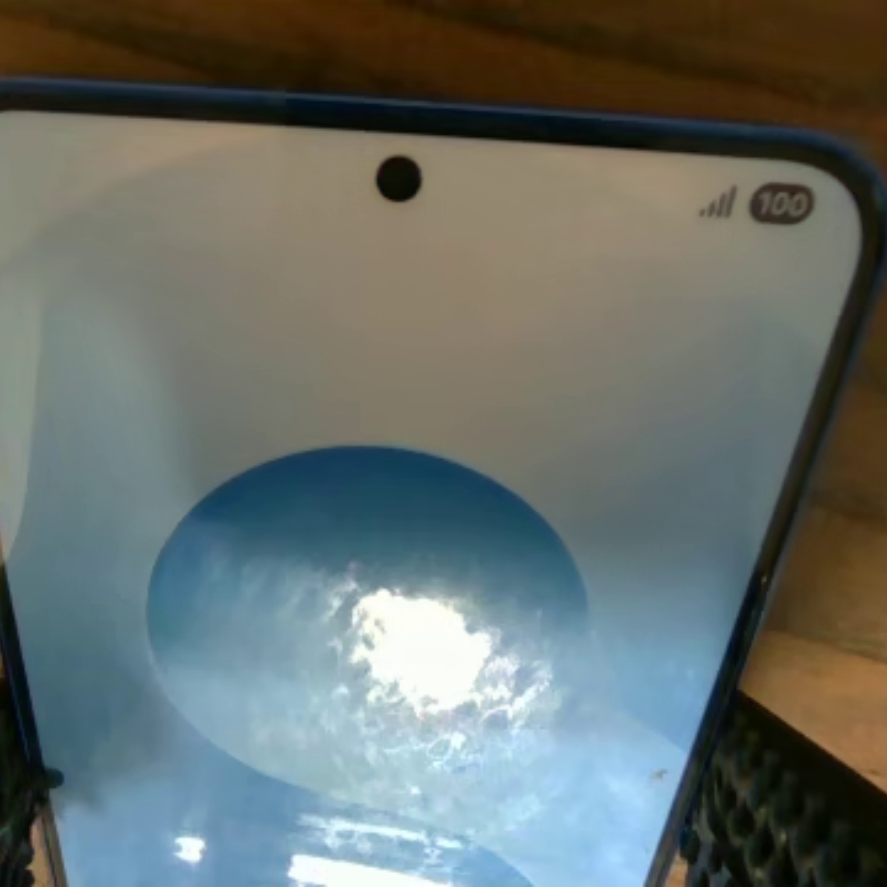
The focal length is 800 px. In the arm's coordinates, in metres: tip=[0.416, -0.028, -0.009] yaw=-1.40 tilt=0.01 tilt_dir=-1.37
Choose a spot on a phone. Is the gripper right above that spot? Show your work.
Phone: pixel (400, 356)
Where the gripper would land: (362, 727)
Gap right in the picture ≈ 0.002 m
Gap up in the picture ≈ 0.049 m
Picture right, in the arm's axes = (cos(yaw), sin(yaw)) = (cos(-1.40), sin(-1.40)) = (0.170, -0.985)
Picture up, in the arm's axes = (-sin(yaw), cos(yaw)) = (0.985, 0.170)
Move = gap right × picture right + gap up × picture up = 0.002 × (0.170, -0.985) + 0.049 × (0.985, 0.170) = (0.049, 0.006) m
Goal = tip + move = (0.416, -0.028) + (0.049, 0.006) = (0.465, -0.022) m
Distance to move = √(0.049² + 0.006²) = 0.049 m
Lined up (within 0.02 m)? 0.049 ≥ 0.02, so no
